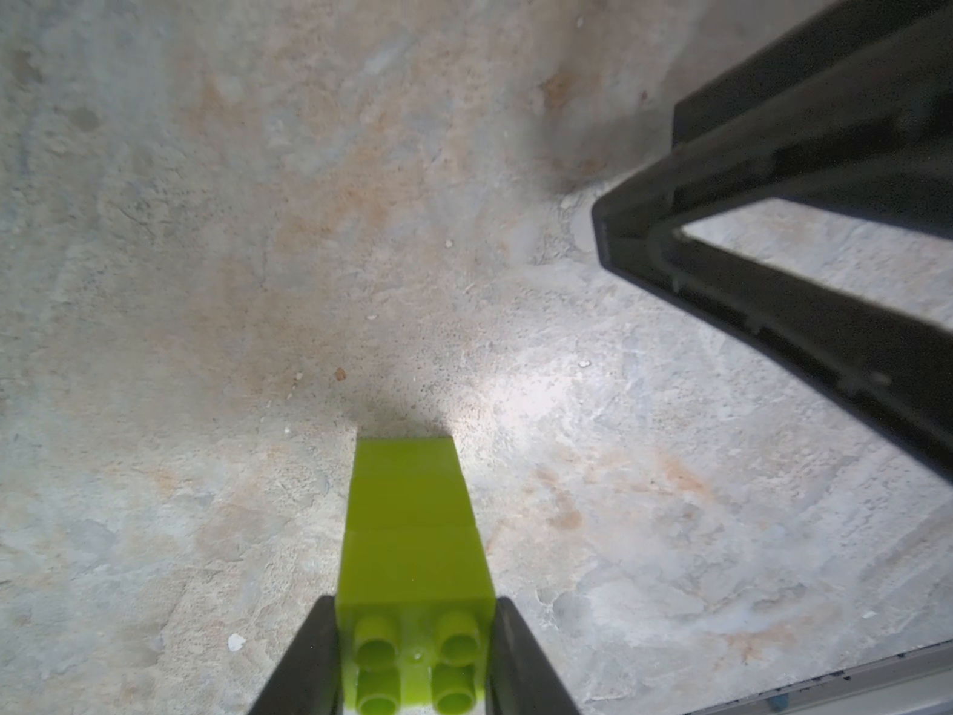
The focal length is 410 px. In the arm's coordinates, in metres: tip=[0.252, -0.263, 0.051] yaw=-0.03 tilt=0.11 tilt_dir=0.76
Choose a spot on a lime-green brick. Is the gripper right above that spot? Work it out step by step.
Lime-green brick: at (418, 599)
Spot straight below the gripper: (420, 612)
Offset right in the picture: about 0.000 m
Offset up in the picture: about 0.016 m
Picture right, in the arm's axes = (cos(yaw), sin(yaw)) = (cos(-0.03), sin(-0.03)) = (1.000, -0.030)
Picture up, in the arm's axes = (-sin(yaw), cos(yaw)) = (0.030, 1.000)
Move = offset right * picture right + offset up * picture up = 0.000 * (1.000, -0.030) + 0.016 * (0.030, 1.000) = (0.000, 0.016) m
Goal = tip + move = (0.252, -0.263) + (0.000, 0.016) = (0.252, -0.247) m
Length of the move = sqrt(0.000^2 + 0.016^2) = 0.016 m
Lined up (within 0.02 m)? 0.016 < 0.02, so yes
